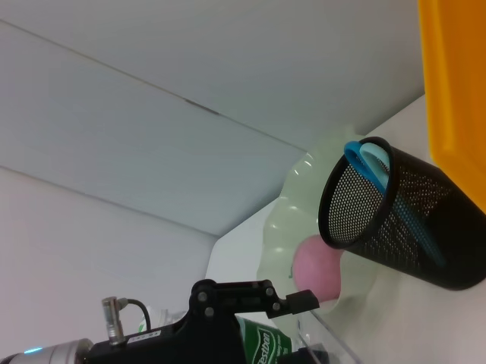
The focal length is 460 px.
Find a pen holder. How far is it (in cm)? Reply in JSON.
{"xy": [353, 204], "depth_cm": 35.7}
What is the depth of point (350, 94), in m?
0.501
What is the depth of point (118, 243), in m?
0.893
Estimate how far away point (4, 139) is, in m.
0.752
